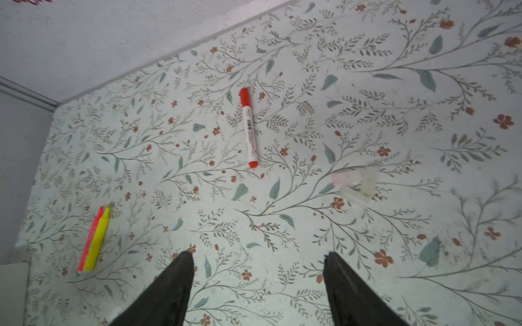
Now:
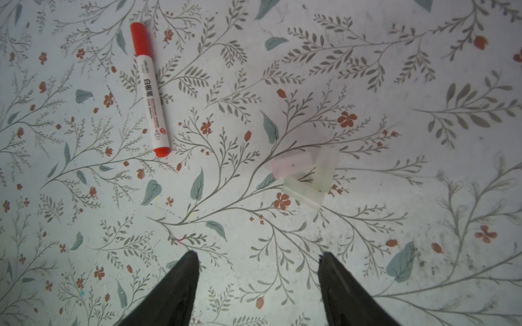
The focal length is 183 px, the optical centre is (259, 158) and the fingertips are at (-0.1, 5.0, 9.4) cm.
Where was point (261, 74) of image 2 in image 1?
[324, 121]
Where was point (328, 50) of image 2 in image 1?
[369, 110]
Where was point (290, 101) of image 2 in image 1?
[344, 138]
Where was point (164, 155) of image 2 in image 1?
[254, 167]
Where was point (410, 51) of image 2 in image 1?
[424, 113]
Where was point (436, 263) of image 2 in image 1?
[457, 254]
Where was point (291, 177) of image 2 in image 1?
[346, 186]
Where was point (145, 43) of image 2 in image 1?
[248, 99]
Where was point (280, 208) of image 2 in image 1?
[336, 208]
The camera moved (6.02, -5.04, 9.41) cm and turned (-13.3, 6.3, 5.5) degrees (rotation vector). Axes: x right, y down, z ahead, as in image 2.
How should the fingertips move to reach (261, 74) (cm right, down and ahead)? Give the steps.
Match in image 1: (324, 121)
Lens distortion: small
With the camera's turn undone = (324, 121) rotated by (13.3, -6.3, -5.5) degrees = (300, 70)
Shift in x = 300 − 261 = 39 px
Pixels from centre = 300 − 259 = 41 px
Depth = (focal length × move right − pixels from centre × move ahead) ÷ shift = (183 × 6.02 − 41 × 9.41) ÷ 39 = (1101.66 − 385.81) ÷ 39 = 715.85 ÷ 39 = 18.4 cm
Right of the camera ≈ 0.3 cm
Down from the camera ≈ -7.9 cm
Offset = (right, down, depth) − fingertips = (0.3, -7.9, 18.4) − (-0.1, 5.0, 9.4) = (0.4, -12.9, 9.0) cm
Would the fingertips close on that exact spot? no
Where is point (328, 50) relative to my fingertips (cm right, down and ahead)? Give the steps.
Match in image 1: (369, 110)
Lens distortion: small
With the camera's turn undone = (369, 110) rotated by (13.3, -6.3, -5.5) degrees = (345, 55)
Shift in x = 345 − 328 = 17 px
Pixels from centre = 345 − 259 = 86 px
Depth = (focal length × move right − pixels from centre × move ahead) ÷ shift = (183 × 6.02 − 86 × 9.41) ÷ 17 = (1101.66 − 809.26) ÷ 17 = 292.4 ÷ 17 = 17.2 cm
Right of the camera ≈ 6.4 cm
Down from the camera ≈ -9.6 cm
Offset = (right, down, depth) − fingertips = (6.4, -9.6, 17.2) − (-0.1, 5.0, 9.4) = (6.5, -14.6, 7.8) cm
Would the fingertips close on that exact spot? no
